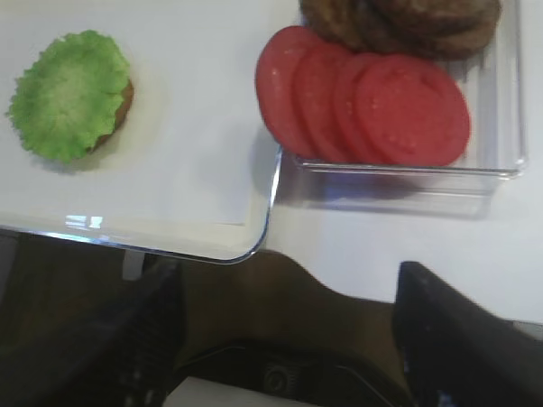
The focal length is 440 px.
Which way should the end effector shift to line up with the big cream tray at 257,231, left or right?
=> Left
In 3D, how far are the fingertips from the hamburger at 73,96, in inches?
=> About 12.7 in
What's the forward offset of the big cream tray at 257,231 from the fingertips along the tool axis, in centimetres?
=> About 18.1 cm
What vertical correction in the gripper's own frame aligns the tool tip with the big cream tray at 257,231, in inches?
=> 2.6 in down
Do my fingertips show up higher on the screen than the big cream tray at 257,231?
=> No
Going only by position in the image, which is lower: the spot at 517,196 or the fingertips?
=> The fingertips
